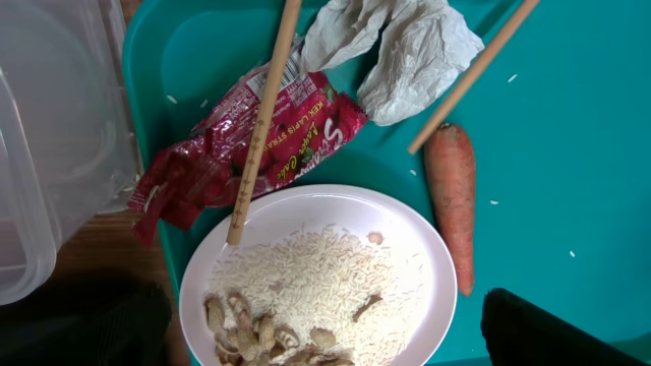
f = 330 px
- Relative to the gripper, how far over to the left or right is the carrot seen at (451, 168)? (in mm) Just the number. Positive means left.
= -73
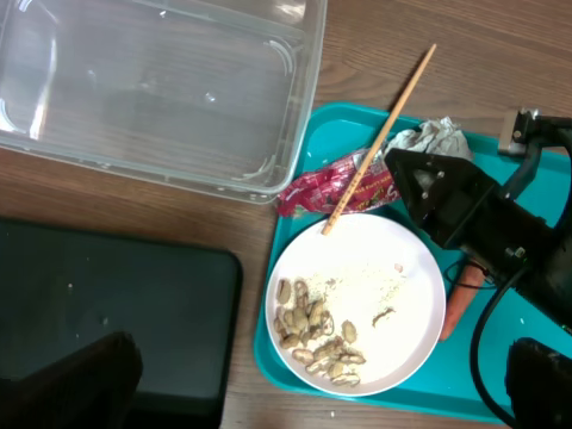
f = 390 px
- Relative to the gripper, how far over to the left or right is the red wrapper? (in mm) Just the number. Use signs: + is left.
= 10
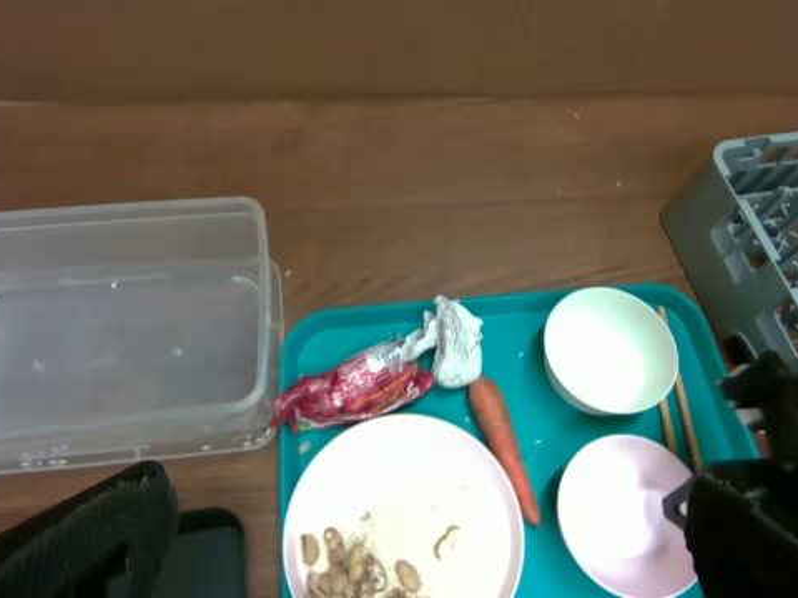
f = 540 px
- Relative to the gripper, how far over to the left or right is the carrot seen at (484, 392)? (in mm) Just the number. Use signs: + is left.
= -45
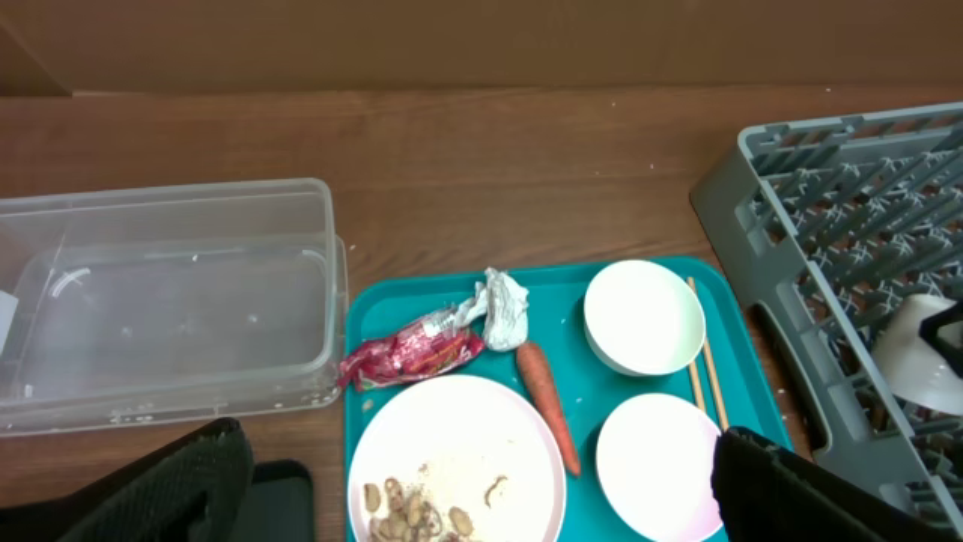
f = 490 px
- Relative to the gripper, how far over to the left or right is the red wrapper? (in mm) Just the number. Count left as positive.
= 76
